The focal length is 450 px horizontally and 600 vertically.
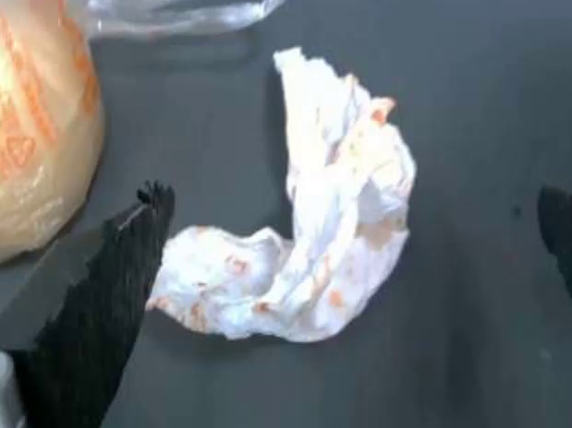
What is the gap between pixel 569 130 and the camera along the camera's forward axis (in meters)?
0.169

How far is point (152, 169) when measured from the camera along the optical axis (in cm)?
15.5

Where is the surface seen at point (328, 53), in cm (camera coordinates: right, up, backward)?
(1.8, 5.1, -18.8)

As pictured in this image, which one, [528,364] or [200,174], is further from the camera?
[200,174]

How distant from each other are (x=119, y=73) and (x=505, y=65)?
0.159m

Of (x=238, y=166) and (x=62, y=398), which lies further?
(x=238, y=166)

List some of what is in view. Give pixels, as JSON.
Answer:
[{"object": "crumpled tissue", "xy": [315, 238]}]

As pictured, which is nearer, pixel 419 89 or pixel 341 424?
pixel 341 424

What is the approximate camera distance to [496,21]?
0.661 ft

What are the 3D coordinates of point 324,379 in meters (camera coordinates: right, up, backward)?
(0.011, -0.034, -0.124)

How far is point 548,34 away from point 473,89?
52 millimetres

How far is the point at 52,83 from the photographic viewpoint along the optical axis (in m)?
0.136

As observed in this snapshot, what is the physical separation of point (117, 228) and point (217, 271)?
0.037 m

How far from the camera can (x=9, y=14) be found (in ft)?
0.416

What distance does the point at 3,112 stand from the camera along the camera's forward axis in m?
0.128

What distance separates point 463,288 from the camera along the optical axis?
138 mm

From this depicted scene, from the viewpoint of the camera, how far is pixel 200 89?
0.172 meters
